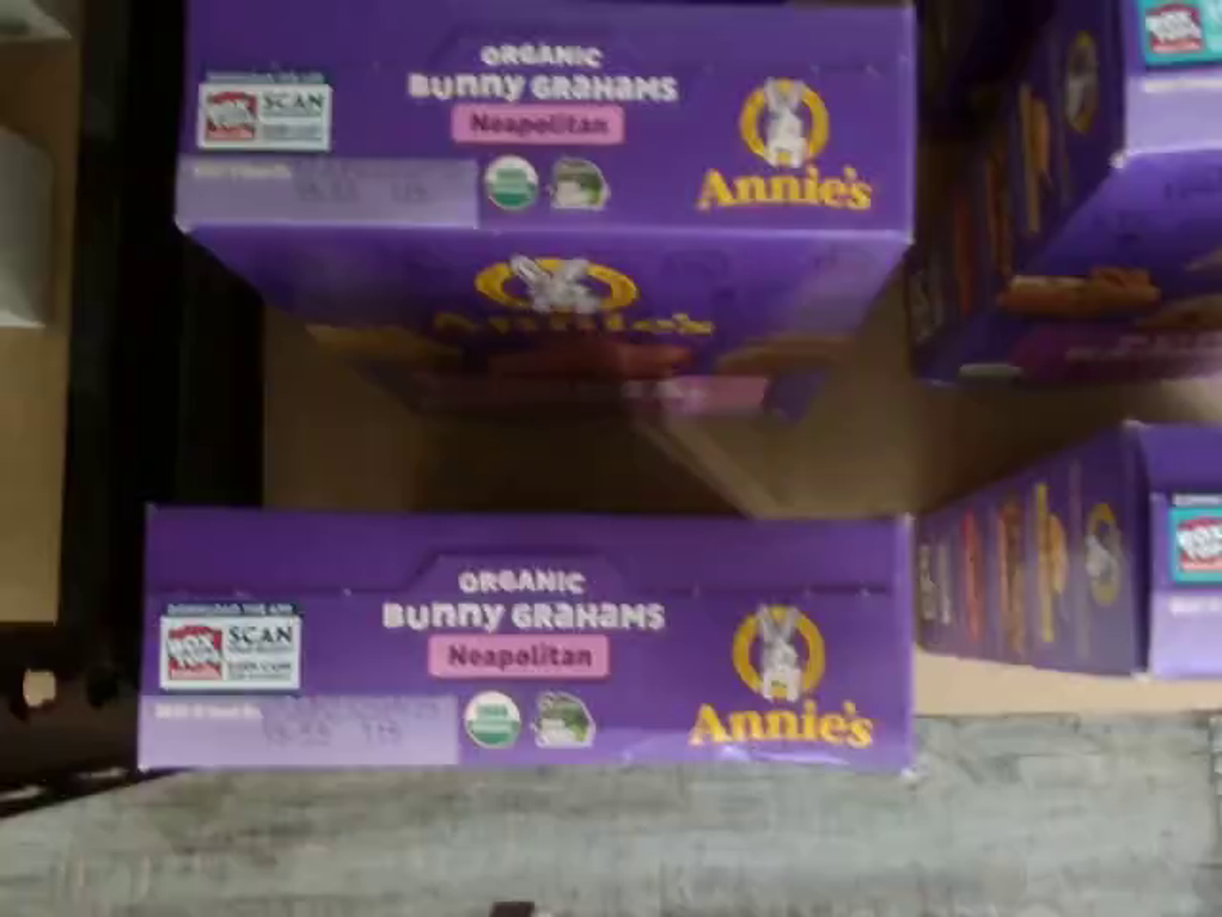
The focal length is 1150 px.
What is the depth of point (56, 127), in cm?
44.1
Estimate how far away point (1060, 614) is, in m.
0.24
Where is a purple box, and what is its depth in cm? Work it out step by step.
Pixel: (316, 639)
Opposite edges: (144, 639), (911, 639)
Size in the image = 911 − 144 = 767 px
Real size ≈ 13.5 cm
Depth = focal length × real size ÷ size in the image = 1150 × 13.5 ÷ 767 = 20.2 cm
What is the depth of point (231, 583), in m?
0.21
